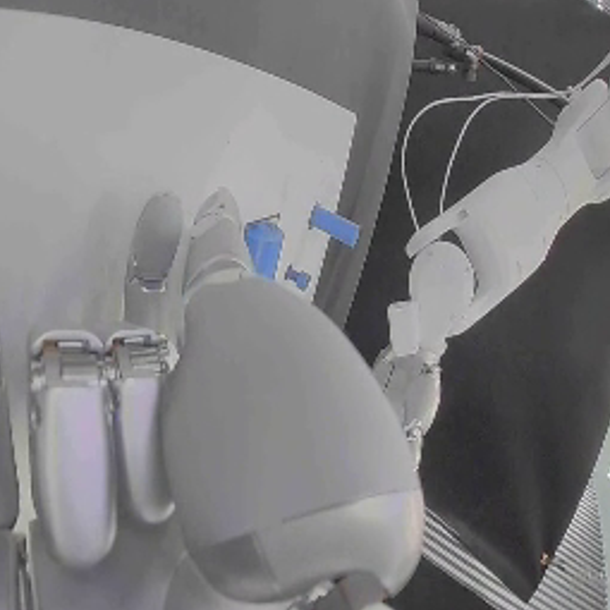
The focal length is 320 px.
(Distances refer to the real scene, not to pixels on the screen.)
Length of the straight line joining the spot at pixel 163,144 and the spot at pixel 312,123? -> About 0.165m.
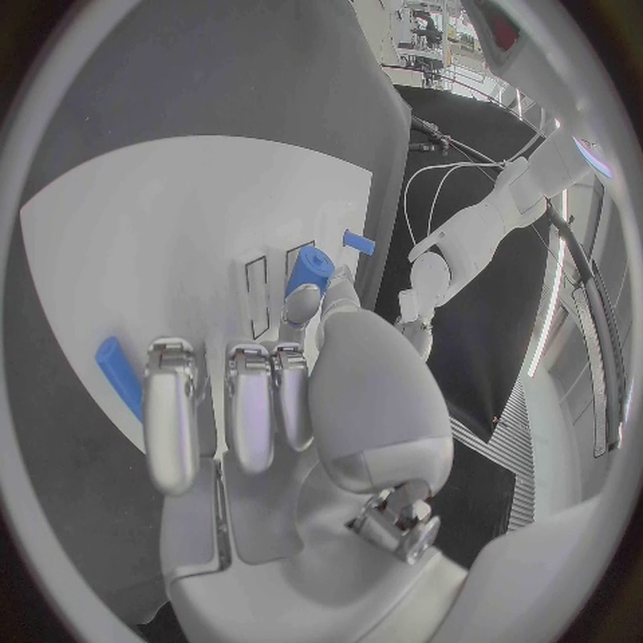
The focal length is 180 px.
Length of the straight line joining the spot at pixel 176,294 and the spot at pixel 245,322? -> About 0.064m.
